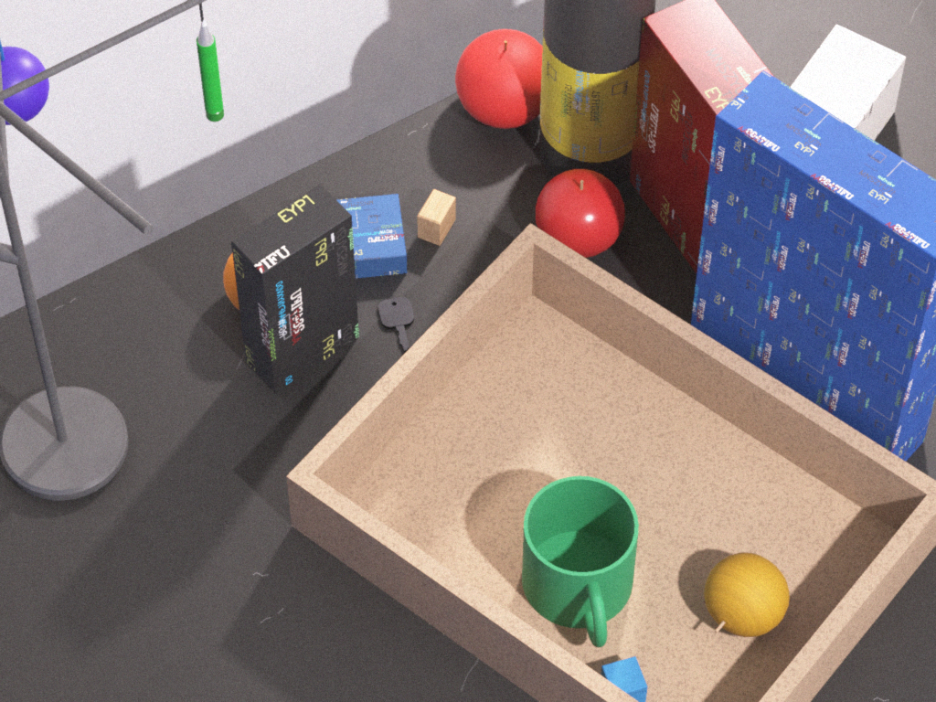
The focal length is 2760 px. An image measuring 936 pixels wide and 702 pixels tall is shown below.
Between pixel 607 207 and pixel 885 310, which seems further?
pixel 607 207

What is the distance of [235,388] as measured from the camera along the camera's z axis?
2207mm

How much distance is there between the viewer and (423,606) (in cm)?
207.5

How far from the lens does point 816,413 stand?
210.6 cm

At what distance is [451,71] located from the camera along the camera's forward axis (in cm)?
265.8

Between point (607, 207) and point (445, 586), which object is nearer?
point (445, 586)

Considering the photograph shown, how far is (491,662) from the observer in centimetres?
206.3

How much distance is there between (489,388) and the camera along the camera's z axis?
220.4 cm

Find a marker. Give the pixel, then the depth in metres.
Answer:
(209, 74), 1.879 metres

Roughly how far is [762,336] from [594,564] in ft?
0.716

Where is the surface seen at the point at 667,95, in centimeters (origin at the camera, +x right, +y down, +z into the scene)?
(15.7, -20.0, 216.4)

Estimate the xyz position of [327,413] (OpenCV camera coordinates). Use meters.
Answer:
(-0.112, 0.050, 2.194)

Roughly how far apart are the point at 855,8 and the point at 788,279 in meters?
0.463

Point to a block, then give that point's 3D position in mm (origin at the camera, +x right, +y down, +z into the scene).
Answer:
(436,217), at (-26, -110, 2261)

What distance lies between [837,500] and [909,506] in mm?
69

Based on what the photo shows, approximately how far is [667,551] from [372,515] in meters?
0.230

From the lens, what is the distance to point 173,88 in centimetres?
243.5

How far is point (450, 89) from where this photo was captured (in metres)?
2.679

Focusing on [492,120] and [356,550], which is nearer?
[356,550]
